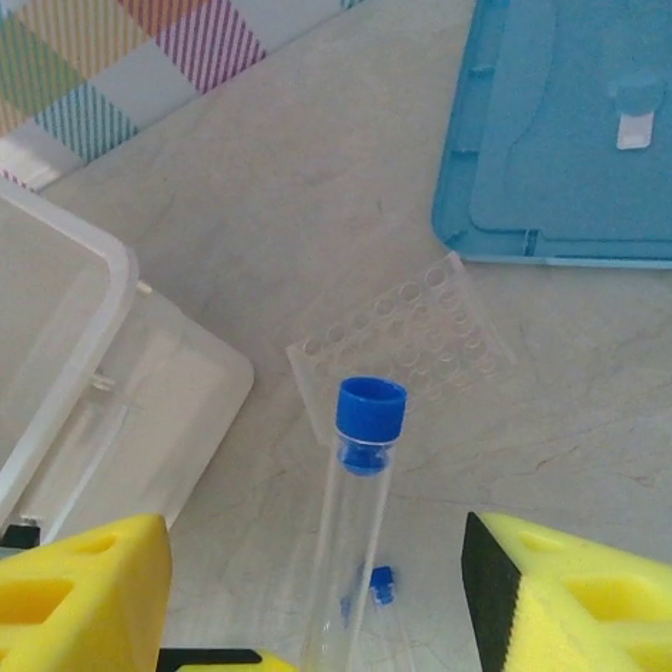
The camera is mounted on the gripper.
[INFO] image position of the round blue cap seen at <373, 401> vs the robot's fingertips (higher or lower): Higher
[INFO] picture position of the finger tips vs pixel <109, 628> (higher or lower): Higher
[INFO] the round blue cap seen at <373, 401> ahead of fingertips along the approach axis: 3.5 cm
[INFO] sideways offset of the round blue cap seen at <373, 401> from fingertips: Right: 1.3 cm
